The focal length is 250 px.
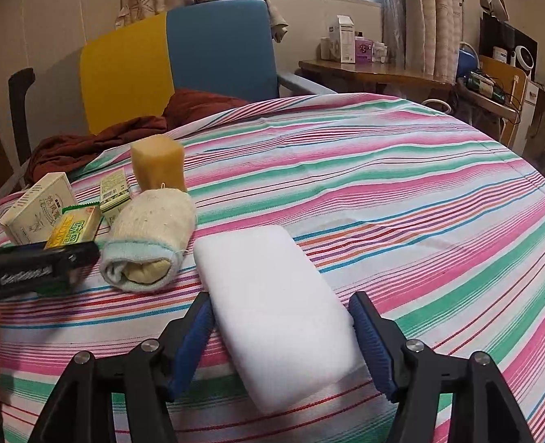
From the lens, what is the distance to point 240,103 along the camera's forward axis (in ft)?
1.84

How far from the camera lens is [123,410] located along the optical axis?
8.2 centimetres

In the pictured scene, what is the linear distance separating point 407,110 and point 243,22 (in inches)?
28.26

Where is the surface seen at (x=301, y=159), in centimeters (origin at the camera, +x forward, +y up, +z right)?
(26.0, 6.6, 3.1)

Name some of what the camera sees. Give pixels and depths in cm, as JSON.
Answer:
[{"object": "white foam block", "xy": [279, 310], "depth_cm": 10.5}, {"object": "striped tablecloth", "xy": [409, 188], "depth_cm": 20.6}]

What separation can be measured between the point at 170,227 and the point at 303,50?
4.154ft

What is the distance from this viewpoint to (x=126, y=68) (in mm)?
675

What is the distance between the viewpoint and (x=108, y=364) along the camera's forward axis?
0.200ft

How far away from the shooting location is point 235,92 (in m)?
0.81

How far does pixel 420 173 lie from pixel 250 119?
10.44 inches

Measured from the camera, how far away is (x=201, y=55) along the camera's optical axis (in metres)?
0.72

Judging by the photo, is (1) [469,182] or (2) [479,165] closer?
(1) [469,182]

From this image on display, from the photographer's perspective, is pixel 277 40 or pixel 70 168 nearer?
pixel 70 168

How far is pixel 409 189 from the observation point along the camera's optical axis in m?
0.20

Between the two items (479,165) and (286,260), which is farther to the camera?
(479,165)

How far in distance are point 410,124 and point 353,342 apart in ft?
1.22

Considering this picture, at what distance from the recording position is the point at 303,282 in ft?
0.40

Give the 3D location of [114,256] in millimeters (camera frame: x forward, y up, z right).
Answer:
(123, -20, -92)
